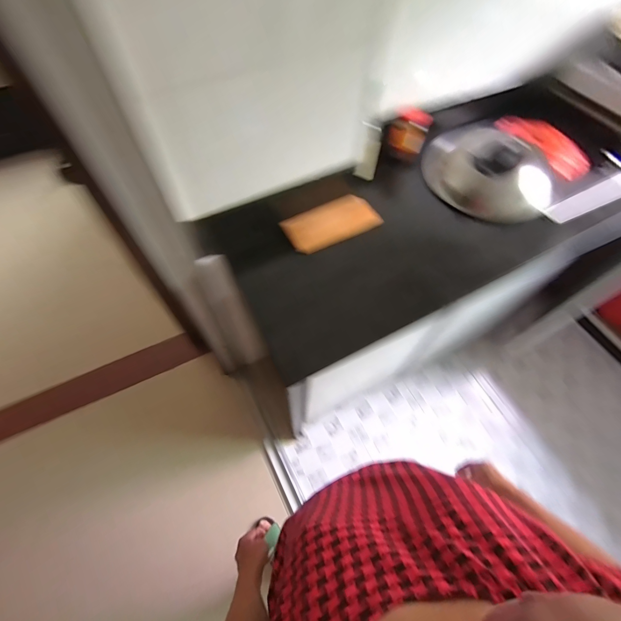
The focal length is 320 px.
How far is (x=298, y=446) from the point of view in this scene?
1281mm

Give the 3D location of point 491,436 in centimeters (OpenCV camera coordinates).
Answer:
(74.4, 51.8, 135.5)

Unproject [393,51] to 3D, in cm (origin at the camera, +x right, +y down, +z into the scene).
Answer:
(45.7, -144.7, 180.6)

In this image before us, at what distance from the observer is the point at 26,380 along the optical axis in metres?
1.68

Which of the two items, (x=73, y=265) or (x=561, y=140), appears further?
(x=73, y=265)

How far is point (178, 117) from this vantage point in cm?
51.3

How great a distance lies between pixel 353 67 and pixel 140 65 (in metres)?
1.93

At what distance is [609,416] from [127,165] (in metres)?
1.95

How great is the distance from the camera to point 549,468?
130.8 centimetres

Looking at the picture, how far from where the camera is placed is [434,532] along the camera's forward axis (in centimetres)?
28.0

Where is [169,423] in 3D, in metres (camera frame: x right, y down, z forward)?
(-0.847, 0.675, 1.897)

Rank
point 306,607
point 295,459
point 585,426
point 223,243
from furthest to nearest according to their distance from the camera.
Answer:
point 585,426 > point 295,459 > point 223,243 > point 306,607

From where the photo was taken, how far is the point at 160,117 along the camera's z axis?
1.617ft

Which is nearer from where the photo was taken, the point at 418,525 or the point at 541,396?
the point at 418,525

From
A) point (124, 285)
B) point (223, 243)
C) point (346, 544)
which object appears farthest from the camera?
point (124, 285)

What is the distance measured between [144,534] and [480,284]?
185.9 centimetres

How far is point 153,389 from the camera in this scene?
1912mm

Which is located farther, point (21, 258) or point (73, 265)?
point (73, 265)

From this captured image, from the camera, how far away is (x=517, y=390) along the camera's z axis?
1.46m

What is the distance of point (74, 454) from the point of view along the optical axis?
4.979 feet

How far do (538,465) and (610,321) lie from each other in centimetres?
76.3

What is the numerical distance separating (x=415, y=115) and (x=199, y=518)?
6.804ft

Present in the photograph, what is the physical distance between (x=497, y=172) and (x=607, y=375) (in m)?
1.20
